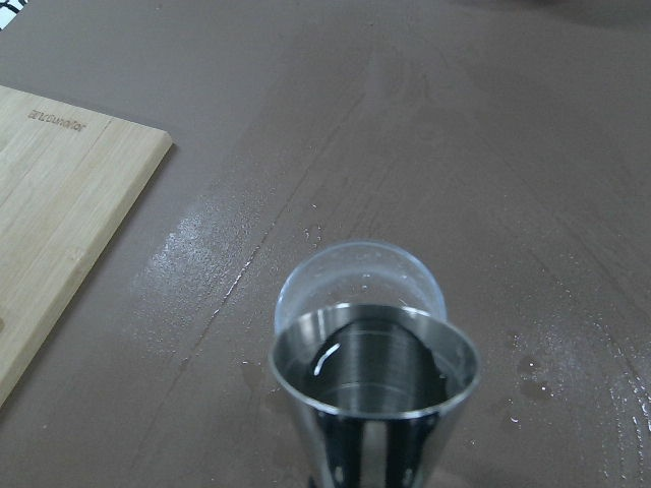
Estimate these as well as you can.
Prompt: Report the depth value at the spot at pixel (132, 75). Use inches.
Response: 20.4

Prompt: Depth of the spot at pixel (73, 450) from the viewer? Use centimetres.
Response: 34.7

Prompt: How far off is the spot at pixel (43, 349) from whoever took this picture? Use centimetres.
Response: 38.4

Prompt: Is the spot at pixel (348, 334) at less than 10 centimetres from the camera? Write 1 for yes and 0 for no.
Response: 0

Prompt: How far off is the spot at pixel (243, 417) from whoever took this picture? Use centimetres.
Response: 34.7

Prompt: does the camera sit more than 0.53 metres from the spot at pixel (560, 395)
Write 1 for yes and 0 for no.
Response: 0

